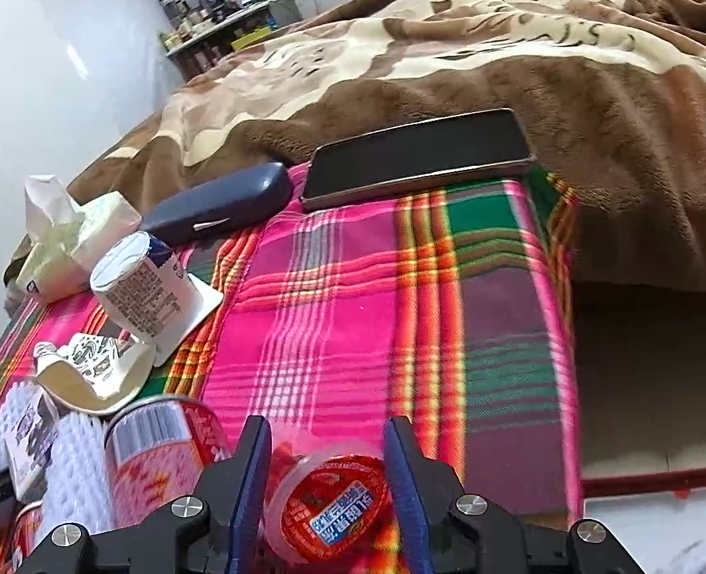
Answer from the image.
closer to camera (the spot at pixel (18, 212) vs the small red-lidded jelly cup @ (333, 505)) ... The small red-lidded jelly cup @ (333, 505).
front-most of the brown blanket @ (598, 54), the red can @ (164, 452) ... The red can.
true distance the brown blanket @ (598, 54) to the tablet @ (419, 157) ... 0.368 m.
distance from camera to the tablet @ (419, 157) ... 0.256 m.
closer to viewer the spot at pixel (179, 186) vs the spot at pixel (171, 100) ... The spot at pixel (179, 186).
